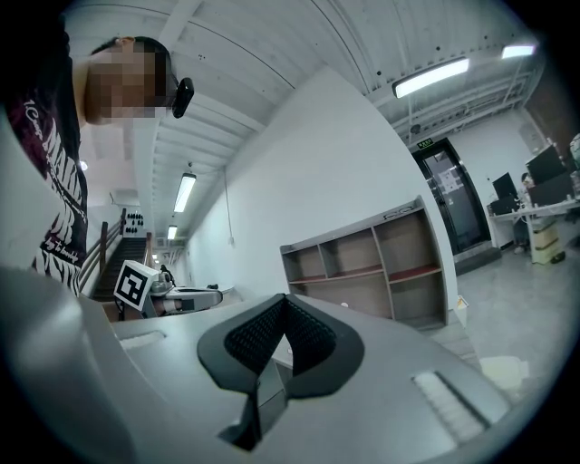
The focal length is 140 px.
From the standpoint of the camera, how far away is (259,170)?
1374 mm

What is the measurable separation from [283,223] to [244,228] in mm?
625

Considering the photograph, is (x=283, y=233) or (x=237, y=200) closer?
(x=283, y=233)

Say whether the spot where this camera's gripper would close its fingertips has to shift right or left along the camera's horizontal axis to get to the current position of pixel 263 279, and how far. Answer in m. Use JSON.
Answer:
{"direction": "left", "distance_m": 0.249}

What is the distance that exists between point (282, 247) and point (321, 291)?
412 mm

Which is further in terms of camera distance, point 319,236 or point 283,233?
point 283,233

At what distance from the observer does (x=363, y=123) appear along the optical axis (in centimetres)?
68.1

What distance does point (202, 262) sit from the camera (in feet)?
9.176

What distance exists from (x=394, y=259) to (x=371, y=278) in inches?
6.61

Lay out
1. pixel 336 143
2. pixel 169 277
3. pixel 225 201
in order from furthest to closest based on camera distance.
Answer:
pixel 225 201 > pixel 336 143 > pixel 169 277

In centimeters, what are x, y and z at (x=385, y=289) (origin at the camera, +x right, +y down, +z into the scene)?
(52.7, 33.1, 62.2)

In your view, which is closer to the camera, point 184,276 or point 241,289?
point 241,289

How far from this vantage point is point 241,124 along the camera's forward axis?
1443mm

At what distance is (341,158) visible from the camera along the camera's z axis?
2.612 feet

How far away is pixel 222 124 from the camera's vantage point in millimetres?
1357

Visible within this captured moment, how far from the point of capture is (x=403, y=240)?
57.8cm

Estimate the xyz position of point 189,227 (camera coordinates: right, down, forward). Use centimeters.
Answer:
(-314.9, -6.3, 381.0)

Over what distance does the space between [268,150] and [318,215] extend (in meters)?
0.894

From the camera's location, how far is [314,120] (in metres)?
0.916

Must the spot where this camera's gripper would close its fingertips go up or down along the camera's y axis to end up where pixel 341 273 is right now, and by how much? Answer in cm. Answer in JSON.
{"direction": "down", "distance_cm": 21.0}

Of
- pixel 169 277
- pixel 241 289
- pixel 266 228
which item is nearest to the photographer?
pixel 169 277

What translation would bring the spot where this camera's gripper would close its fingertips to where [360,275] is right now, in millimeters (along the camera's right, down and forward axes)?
(358, 174, 507)

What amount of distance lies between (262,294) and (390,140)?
1.621 m

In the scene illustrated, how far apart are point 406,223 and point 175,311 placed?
0.895m

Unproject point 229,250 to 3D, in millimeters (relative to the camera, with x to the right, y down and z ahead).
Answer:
(-820, 300, 1801)

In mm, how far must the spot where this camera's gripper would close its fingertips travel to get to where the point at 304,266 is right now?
910

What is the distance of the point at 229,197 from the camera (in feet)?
5.985
